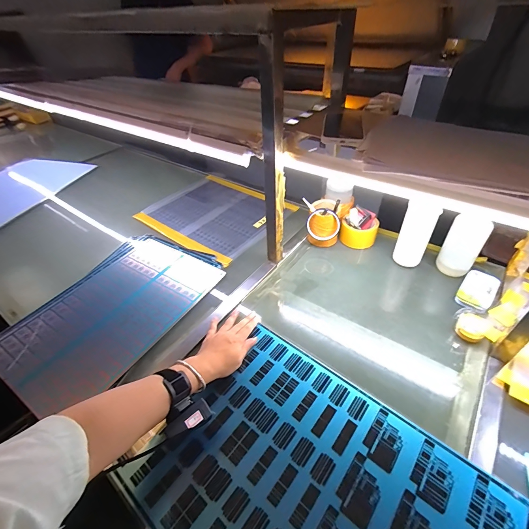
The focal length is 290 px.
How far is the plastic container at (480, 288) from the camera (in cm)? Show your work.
Edges: (485, 272), (470, 308)
Physical size ≈ 8.7 cm
Size in the image = √((485 - 470)² + (308 - 272)²) = 39 px
Distance = focal length · physical size / size in the image = 290 · 8.7 / 39 = 64.7 cm
